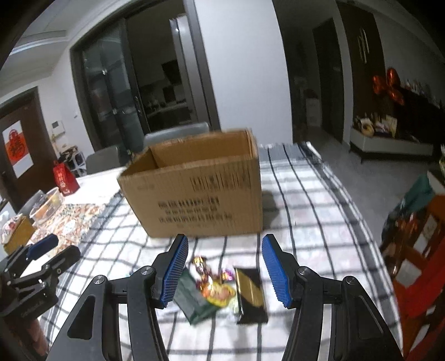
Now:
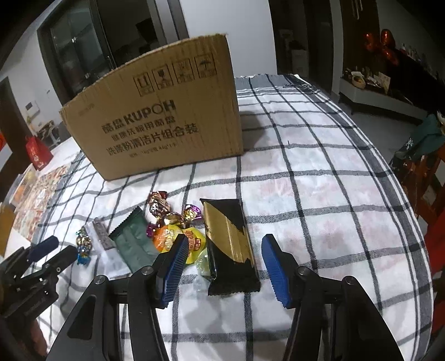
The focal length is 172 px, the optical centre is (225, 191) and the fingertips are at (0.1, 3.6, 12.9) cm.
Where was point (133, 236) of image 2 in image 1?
[183, 287]
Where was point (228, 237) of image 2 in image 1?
[250, 290]
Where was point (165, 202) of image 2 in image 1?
[205, 264]
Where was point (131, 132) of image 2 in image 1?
[182, 211]
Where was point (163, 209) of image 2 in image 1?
[206, 271]
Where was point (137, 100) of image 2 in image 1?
[191, 193]
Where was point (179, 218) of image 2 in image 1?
[218, 278]
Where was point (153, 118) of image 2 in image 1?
[201, 206]
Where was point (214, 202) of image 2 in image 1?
[243, 270]
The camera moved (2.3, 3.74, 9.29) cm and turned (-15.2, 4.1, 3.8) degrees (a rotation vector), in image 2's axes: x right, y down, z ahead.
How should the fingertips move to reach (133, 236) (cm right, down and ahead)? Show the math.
Match in image 1: (183, 287)
Lens distortion: too large to triangulate
Depth by eye: about 15.7 cm
Right of the camera: about -9.5 cm
Down from the camera: about 4.7 cm
From the fingertips = (right, down, depth) - fingertips = (-9.5, 4.7, 15.7) - (0.1, 3.6, 12.9) = (-9.6, 1.1, 2.8) cm
Between the fingers? no
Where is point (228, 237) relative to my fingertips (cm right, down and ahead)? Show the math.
Match in image 1: (250, 290)
Lens distortion: too large to triangulate
Depth by eye: about 13.6 cm
Right of the camera = (x - centre x) * depth / focal length = (228 - 225) * 13.6 / 172 = 0.2 cm
Down from the camera = (y - centre y) * depth / focal length = (237 - 191) * 13.6 / 172 = 3.6 cm
From the fingertips = (right, down, depth) - fingertips = (0.2, 3.6, 13.6) - (0.1, 3.6, 12.9) = (0.1, 0.0, 0.7) cm
Between the fingers? maybe
